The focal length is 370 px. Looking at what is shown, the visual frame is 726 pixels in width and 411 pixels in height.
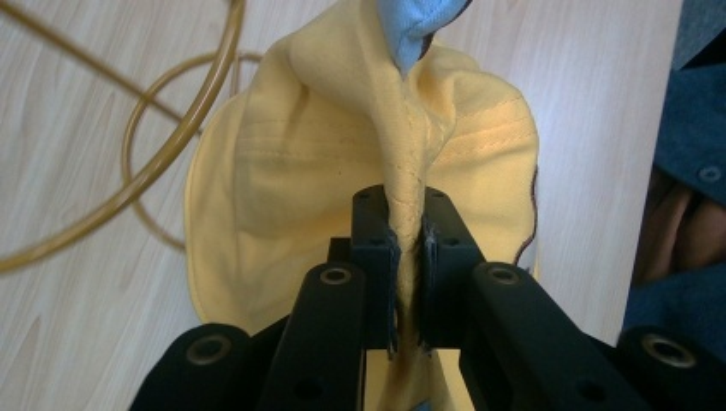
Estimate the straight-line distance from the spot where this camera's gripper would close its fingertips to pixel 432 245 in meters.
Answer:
0.033

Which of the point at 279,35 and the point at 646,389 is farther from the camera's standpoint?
the point at 279,35

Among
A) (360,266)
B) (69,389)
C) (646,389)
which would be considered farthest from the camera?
(69,389)

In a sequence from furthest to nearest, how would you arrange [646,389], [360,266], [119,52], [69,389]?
[119,52], [69,389], [360,266], [646,389]

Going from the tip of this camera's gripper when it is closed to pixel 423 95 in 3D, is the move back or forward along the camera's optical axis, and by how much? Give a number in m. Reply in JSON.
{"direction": "forward", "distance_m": 0.025}

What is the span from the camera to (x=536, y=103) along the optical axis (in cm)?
27.6

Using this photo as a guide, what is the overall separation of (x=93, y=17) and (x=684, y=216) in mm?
499

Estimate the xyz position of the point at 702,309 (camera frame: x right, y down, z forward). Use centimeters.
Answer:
(23.7, 7.2, 25.7)

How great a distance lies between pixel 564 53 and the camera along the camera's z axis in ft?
0.919

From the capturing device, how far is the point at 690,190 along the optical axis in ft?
0.970

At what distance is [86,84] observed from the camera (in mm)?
291

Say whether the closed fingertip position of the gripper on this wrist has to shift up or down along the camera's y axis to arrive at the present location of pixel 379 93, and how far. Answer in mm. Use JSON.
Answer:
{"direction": "up", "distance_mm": 36}

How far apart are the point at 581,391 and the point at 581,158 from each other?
264mm

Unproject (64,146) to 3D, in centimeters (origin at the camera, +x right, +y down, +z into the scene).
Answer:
(-23.2, -4.6, 28.6)

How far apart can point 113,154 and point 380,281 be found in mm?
286

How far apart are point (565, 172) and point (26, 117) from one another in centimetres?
41.4

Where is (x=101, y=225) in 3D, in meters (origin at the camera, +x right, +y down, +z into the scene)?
(-0.195, 0.014, 0.276)

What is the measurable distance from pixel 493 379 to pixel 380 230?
1.48 inches

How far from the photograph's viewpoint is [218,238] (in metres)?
0.213

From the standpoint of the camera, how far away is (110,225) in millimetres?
276

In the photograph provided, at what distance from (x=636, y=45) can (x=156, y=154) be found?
37.2cm

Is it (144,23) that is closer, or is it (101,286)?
(101,286)

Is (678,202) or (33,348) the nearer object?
(33,348)

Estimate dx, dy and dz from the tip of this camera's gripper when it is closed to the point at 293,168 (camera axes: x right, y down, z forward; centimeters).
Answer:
(-3.9, -2.3, 4.4)

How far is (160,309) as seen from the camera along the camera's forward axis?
267 mm

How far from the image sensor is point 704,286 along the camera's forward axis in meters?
0.258

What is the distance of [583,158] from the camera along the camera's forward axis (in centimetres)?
27.0
